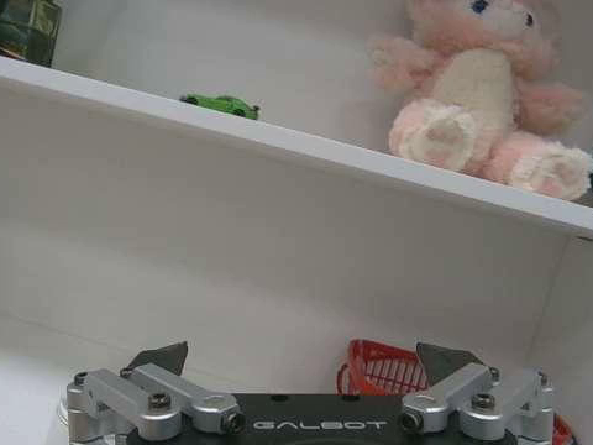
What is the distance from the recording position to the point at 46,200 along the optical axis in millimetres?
688

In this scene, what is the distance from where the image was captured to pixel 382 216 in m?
0.671

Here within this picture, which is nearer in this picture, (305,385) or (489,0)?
(489,0)

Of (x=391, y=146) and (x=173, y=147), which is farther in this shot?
(x=173, y=147)

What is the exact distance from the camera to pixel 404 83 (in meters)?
0.555

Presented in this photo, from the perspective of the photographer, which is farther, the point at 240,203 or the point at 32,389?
the point at 240,203

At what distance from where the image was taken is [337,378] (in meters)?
0.626

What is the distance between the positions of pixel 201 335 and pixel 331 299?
195 mm

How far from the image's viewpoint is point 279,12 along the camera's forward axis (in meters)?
0.658

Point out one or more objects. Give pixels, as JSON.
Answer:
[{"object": "tiny green toy car", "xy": [220, 103]}]

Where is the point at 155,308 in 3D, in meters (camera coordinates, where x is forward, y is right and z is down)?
(0.692, -0.206, 0.125)

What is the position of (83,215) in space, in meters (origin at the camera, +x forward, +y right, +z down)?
(0.687, -0.308, -0.010)

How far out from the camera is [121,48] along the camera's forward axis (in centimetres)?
67.0

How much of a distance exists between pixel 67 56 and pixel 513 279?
69.6 cm

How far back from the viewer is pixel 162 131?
67.5cm

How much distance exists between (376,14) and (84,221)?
497 millimetres

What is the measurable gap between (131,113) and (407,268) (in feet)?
1.350

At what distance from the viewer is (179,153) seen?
675 mm
